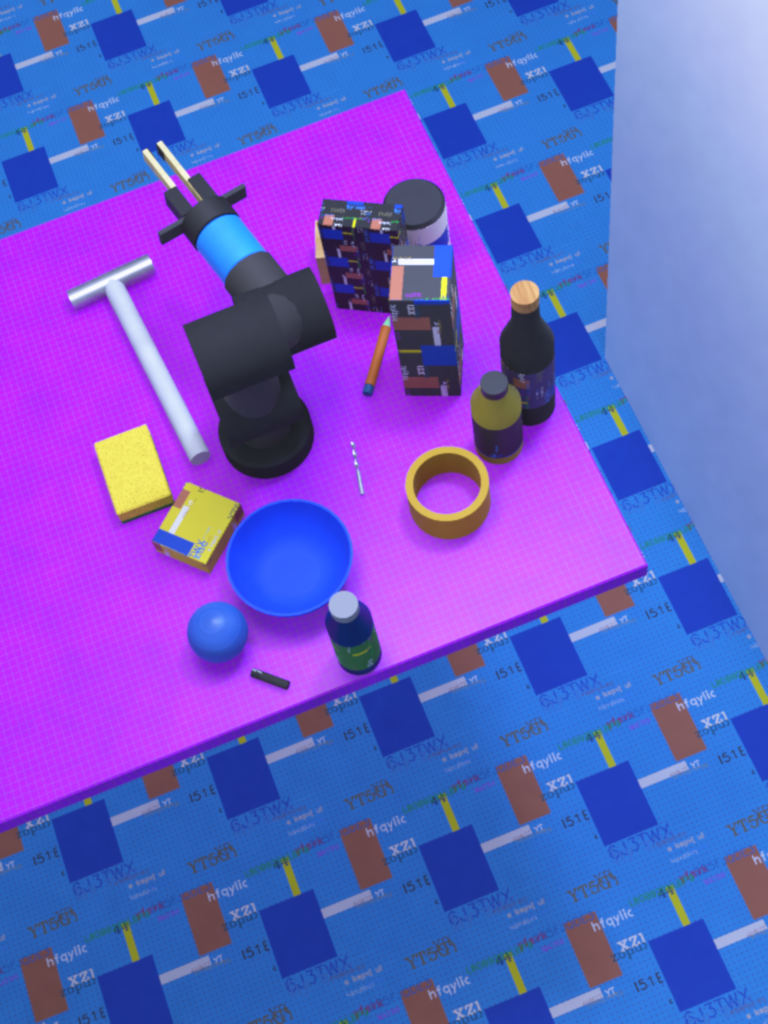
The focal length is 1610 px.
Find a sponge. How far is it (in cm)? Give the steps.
Pixel: (134, 474)
Opposite edges: (107, 483), (161, 464)
Span in the image = √((161 − 107)² + (483 − 464)²) = 57 px
Real span ≈ 6.6 cm
Distance = focal length × real span / span in the image = 1610 × 6.6 / 57 = 186.4 cm
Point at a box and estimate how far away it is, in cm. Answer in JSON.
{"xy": [360, 251], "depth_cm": 183.9}
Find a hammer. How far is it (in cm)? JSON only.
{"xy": [143, 346], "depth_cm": 193.4}
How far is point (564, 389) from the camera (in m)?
2.905
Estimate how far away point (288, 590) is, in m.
1.797
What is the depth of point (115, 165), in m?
3.238
